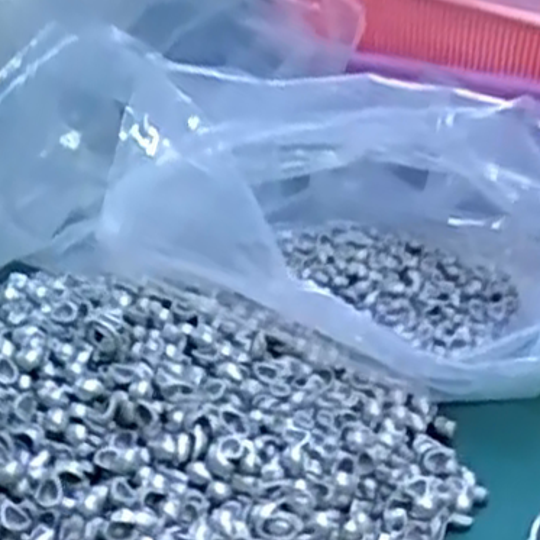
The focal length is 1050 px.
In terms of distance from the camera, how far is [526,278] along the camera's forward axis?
55.4 centimetres

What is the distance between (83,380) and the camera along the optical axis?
1.391ft

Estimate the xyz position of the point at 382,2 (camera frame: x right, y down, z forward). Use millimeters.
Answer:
(66, -157, 631)

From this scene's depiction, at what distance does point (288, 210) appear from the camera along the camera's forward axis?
0.556 meters

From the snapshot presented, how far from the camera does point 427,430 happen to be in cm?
47.4

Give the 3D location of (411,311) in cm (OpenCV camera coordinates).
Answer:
(7.3, 2.2, 54.5)

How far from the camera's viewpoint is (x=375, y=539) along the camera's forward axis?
40.6 cm

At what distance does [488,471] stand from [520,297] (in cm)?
11.9

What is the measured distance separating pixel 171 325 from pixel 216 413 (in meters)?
0.057

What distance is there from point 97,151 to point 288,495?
12.31 inches

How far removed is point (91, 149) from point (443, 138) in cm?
23.1

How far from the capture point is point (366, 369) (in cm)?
47.6

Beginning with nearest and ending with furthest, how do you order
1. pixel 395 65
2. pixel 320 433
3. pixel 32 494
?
1. pixel 32 494
2. pixel 320 433
3. pixel 395 65

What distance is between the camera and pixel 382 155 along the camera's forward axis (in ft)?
1.754

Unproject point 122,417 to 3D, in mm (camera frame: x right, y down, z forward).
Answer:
(-59, 59, 416)

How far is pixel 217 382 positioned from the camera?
17.23 inches

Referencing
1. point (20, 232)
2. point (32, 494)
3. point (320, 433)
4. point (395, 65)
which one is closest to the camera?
point (32, 494)

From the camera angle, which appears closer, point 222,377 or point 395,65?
point 222,377

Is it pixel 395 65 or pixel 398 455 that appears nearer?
pixel 398 455

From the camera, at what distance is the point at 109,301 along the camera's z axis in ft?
1.524

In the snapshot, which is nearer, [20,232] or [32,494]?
[32,494]

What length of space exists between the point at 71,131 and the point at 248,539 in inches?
13.47

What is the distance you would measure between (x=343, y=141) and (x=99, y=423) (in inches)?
7.61
